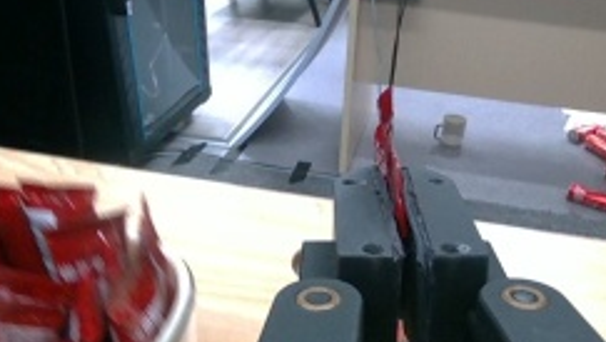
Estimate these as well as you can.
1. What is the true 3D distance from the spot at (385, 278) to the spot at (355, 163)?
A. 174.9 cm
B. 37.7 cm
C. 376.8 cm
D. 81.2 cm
A.
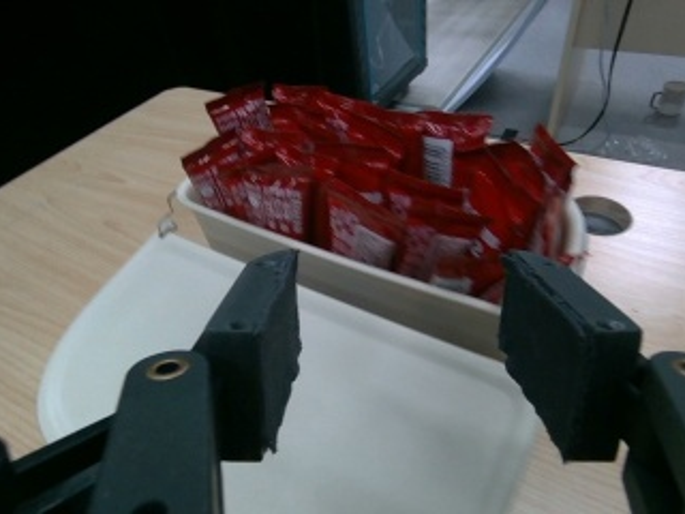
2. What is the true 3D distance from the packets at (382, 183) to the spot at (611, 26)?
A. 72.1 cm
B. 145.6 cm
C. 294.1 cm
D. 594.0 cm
B.
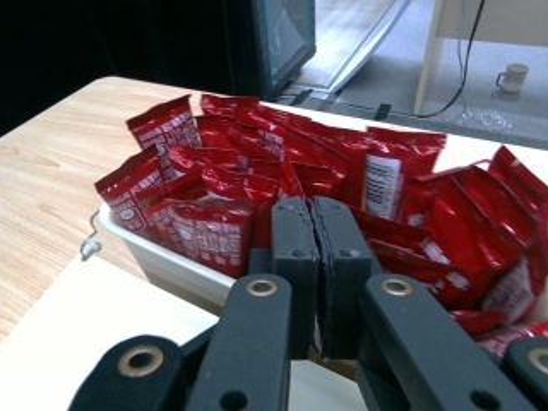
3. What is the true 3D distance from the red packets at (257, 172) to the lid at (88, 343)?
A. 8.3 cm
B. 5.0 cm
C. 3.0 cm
A.
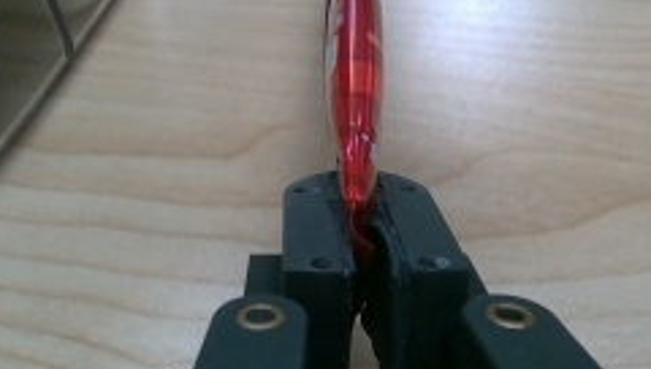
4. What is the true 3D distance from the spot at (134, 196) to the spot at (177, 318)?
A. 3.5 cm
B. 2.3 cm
A.
